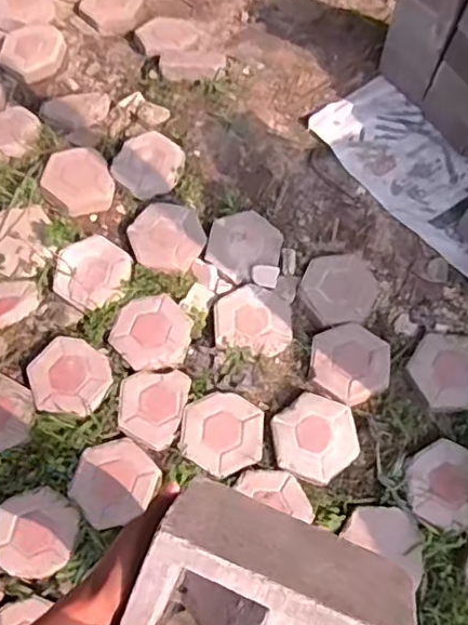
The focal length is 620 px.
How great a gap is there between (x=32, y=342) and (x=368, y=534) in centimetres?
96.4

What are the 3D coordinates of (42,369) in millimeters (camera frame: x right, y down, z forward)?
(-486, 146, 1571)

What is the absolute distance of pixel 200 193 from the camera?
178.2 cm

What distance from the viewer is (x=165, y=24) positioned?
2.182 meters

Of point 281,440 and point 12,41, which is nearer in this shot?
point 281,440

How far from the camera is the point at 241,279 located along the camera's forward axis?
5.432 feet

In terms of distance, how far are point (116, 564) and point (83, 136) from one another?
161.8cm

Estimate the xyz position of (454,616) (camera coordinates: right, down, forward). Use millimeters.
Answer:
(467, 644, 1261)

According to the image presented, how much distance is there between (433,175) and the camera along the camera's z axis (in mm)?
1845

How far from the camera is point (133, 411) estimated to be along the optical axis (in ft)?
4.975

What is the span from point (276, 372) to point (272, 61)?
105.0cm

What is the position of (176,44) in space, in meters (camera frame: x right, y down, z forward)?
(-0.186, -0.864, 2.093)

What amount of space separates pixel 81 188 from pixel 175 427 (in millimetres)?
725

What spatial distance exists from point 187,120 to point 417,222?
0.738 meters

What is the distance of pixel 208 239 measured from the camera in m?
1.708

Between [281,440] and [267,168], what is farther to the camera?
[267,168]

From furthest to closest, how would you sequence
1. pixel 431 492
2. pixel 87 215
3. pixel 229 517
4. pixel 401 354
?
pixel 87 215 → pixel 401 354 → pixel 431 492 → pixel 229 517

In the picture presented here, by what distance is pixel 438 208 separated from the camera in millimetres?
1792

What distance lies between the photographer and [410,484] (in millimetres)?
1425

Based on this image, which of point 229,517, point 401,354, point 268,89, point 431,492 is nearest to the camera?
point 229,517

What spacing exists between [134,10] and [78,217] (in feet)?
2.955

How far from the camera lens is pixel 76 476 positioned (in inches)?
57.41
